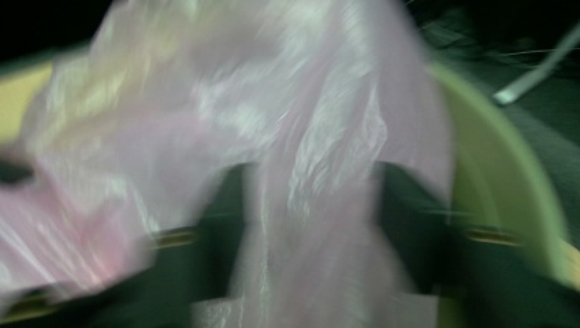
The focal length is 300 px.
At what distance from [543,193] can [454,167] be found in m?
0.053

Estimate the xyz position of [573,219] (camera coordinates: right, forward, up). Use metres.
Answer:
(1.086, 1.130, -0.212)

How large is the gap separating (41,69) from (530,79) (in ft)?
6.236

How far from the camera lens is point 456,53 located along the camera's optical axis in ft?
5.236

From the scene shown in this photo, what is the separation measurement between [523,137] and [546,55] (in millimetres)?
588

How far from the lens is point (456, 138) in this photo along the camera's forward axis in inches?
7.69

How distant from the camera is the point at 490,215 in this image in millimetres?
174

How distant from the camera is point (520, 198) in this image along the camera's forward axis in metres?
0.157

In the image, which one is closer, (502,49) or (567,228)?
(567,228)

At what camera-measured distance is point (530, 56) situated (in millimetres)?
1585

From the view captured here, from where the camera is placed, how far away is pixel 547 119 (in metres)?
1.390

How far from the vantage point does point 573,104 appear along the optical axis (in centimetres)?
145.8

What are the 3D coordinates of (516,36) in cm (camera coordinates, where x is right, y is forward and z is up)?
(122.8, 159.6, 69.2)

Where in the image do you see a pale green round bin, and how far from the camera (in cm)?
(505, 185), 16.7 cm

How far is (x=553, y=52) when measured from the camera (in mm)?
1443

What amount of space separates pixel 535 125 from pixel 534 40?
1.900 feet

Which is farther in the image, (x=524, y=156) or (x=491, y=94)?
(x=491, y=94)

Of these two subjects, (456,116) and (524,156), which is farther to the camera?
(456,116)
